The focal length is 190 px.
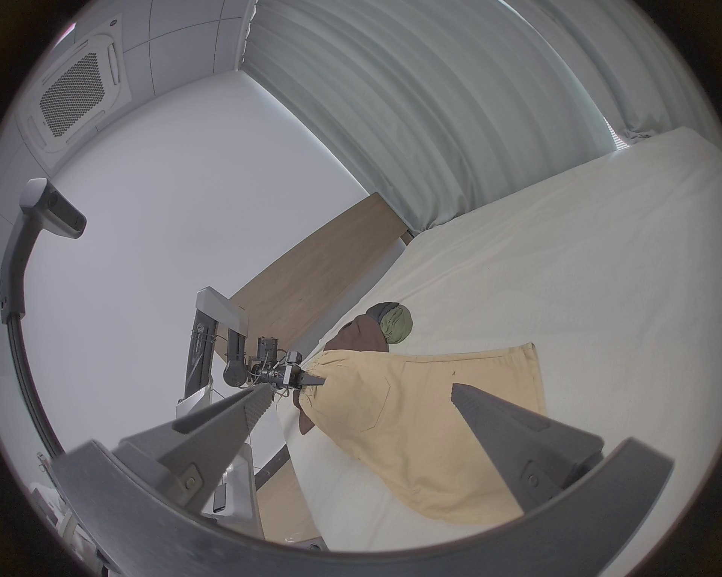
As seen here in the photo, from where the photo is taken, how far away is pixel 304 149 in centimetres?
128.0

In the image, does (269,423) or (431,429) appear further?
(269,423)

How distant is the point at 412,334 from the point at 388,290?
0.41m

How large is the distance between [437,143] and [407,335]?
1098 mm

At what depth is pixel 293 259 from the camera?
1.07 meters

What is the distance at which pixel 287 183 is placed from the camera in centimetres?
117.8

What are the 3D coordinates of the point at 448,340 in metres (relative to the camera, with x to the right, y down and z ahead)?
(0.206, 0.120, 0.420)

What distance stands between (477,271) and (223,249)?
1.20 m

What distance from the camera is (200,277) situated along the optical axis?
0.86 meters

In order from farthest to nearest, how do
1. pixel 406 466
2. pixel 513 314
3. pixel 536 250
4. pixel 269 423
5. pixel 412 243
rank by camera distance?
pixel 412 243, pixel 269 423, pixel 536 250, pixel 513 314, pixel 406 466

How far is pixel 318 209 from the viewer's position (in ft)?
4.10

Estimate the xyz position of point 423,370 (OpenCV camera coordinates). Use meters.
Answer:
(0.126, 0.162, 0.357)

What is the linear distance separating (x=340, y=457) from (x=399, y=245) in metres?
1.37

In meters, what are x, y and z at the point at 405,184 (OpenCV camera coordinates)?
(0.323, -0.741, 1.265)

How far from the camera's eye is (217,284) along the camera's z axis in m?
0.90

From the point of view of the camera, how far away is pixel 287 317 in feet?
3.25

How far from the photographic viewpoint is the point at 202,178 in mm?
910

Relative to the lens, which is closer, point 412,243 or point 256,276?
point 256,276

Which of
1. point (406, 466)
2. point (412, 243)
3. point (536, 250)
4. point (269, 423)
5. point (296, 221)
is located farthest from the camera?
point (412, 243)

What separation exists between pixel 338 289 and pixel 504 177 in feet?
3.79

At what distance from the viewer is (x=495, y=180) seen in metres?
0.88

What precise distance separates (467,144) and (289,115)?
4.721ft

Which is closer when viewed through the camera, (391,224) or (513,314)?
(513,314)
